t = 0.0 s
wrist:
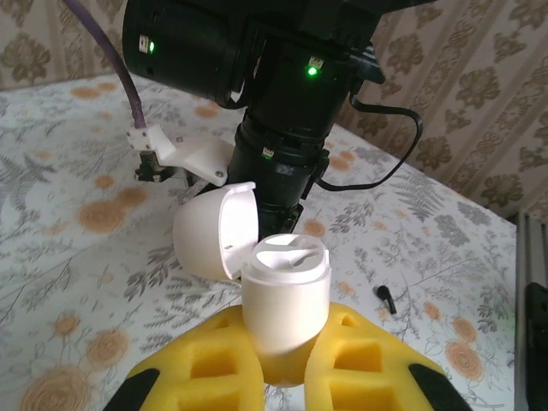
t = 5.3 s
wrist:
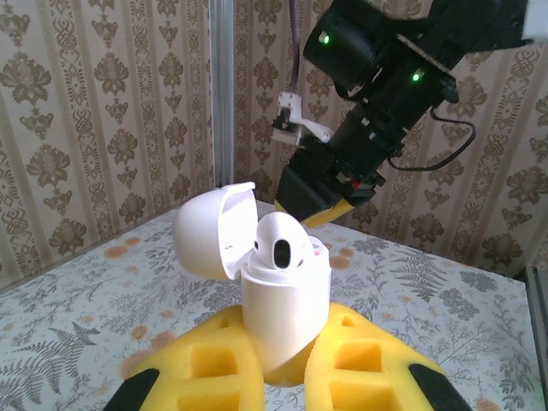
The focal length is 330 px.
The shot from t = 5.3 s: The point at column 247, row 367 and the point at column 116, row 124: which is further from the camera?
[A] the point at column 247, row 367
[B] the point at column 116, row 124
[B] the point at column 116, row 124
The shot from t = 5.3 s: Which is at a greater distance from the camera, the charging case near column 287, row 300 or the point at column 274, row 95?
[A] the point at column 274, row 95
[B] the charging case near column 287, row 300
[A] the point at column 274, row 95
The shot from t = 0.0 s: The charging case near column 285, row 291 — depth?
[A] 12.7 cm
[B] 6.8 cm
[B] 6.8 cm
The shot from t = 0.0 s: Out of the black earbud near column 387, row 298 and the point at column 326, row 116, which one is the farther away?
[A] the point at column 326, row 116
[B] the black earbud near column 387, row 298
[B] the black earbud near column 387, row 298
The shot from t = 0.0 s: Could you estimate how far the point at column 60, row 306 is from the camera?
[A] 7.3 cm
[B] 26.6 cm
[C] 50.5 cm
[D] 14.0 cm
[B] 26.6 cm
